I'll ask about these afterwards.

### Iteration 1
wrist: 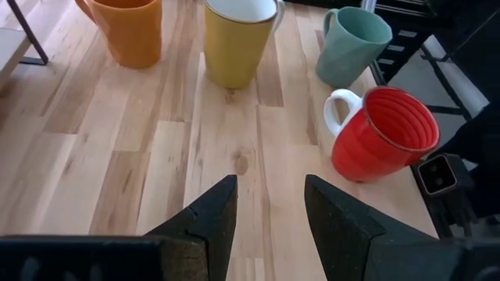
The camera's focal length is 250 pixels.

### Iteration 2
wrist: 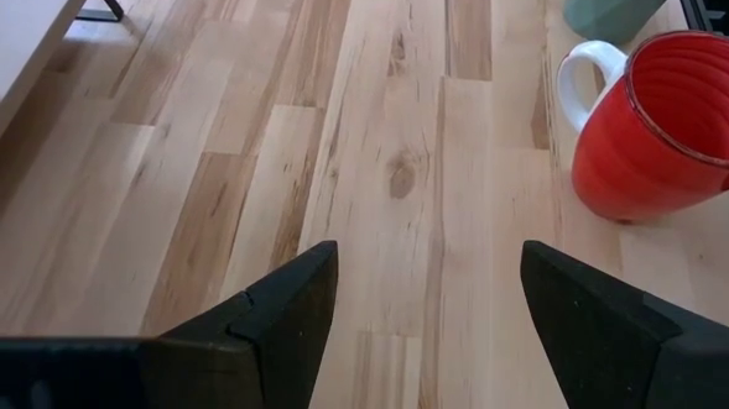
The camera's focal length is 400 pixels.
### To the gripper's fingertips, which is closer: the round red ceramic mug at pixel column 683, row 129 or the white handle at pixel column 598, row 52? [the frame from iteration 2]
the white handle

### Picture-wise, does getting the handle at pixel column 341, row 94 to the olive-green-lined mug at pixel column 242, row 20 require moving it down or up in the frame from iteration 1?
up

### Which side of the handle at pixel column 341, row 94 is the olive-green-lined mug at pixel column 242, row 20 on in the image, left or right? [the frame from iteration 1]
left

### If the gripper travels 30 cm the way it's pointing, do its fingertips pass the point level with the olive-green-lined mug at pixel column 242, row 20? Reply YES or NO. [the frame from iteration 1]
YES

